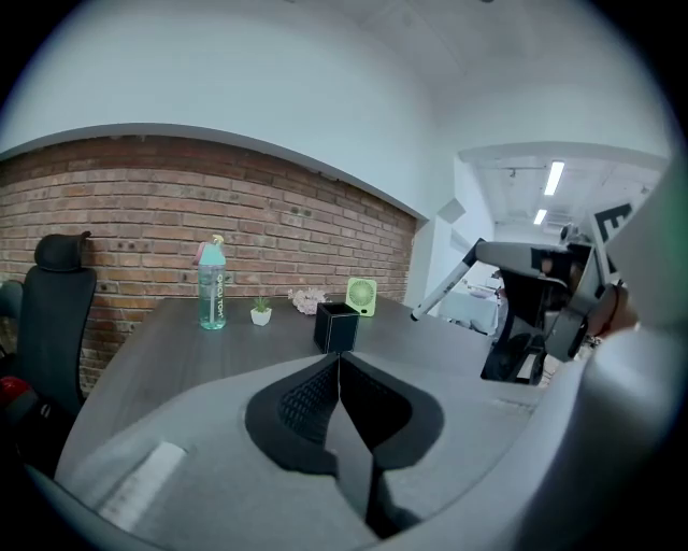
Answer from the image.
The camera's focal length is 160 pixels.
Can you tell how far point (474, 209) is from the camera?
233.2 cm.
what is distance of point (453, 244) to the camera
202.2 cm.
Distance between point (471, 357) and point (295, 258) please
86.6 cm.
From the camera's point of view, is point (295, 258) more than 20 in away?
Yes.
